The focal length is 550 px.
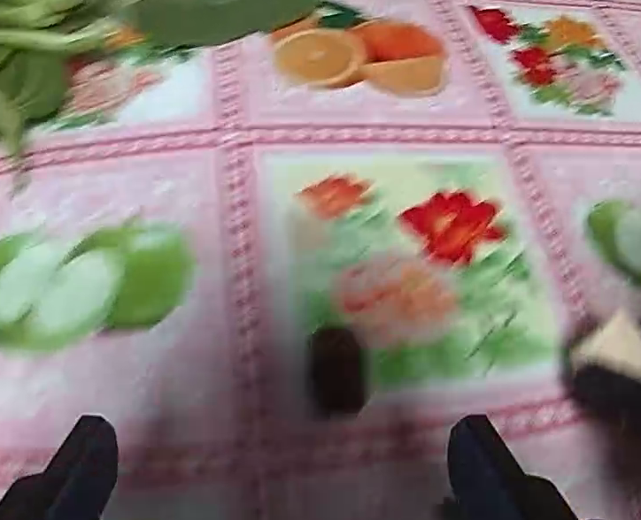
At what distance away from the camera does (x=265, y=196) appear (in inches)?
7.67

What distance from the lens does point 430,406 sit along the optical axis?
0.161 metres

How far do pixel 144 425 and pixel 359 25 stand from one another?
21.5cm

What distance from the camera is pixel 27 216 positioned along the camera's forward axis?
0.596ft

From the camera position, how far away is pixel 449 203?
8.01 inches

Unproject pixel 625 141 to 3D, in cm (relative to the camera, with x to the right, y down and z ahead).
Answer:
(15.4, -6.0, 23.8)

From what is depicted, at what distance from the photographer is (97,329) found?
162 millimetres

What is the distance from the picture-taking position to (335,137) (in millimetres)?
214

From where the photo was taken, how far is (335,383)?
161mm

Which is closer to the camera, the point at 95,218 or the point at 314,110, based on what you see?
the point at 95,218

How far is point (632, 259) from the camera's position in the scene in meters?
0.200

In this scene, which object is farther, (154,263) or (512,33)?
(512,33)

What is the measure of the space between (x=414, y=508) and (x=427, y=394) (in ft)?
0.116

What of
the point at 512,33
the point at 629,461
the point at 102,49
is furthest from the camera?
the point at 512,33

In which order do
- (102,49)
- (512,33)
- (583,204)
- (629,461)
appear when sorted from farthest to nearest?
(512,33)
(102,49)
(583,204)
(629,461)

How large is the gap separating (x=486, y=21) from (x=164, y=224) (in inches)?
8.46

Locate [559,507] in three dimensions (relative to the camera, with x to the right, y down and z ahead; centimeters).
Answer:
(4.2, 4.2, 8.1)

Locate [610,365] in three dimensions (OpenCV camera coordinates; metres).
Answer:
(0.093, 0.033, 0.154)

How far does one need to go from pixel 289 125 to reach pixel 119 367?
11.7 cm

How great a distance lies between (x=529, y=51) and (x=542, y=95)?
0.037m

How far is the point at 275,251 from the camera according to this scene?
18.3 centimetres

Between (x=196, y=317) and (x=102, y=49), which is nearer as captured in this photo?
(x=196, y=317)

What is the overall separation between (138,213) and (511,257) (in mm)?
137
